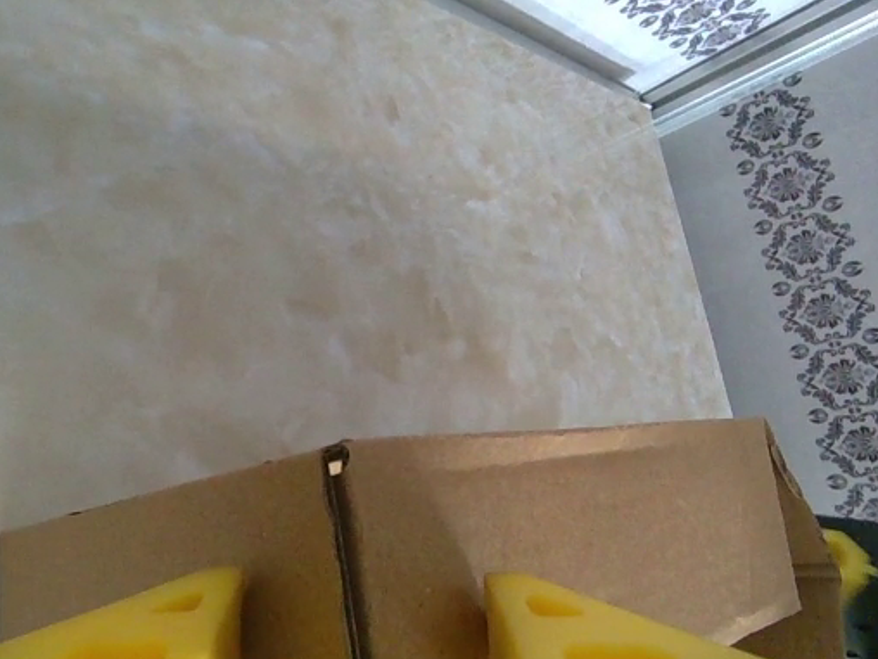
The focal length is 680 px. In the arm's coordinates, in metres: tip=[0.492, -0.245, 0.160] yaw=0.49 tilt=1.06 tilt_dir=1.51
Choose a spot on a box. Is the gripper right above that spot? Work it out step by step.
Box: pixel (367, 542)
Going straight down, the gripper lands at: (364, 606)
Error right in the image ≈ -0.010 m
Error up in the image ≈ 0.007 m
Image right, in the arm's axes = (cos(yaw), sin(yaw)) = (cos(0.49), sin(0.49)) = (0.882, 0.471)
Image up, in the arm's axes = (-sin(yaw), cos(yaw)) = (-0.471, 0.882)
Move = error right · image right + error up · image up = -0.010 · (0.882, 0.471) + 0.007 · (-0.471, 0.882) = (-0.012, 0.001) m
Target = tip + move = (0.492, -0.245) + (-0.012, 0.001) = (0.480, -0.244) m
Length of the move = √((-0.012)² + 0.001²) = 0.012 m
Lined up (within 0.02 m)? 0.012 < 0.02, so yes
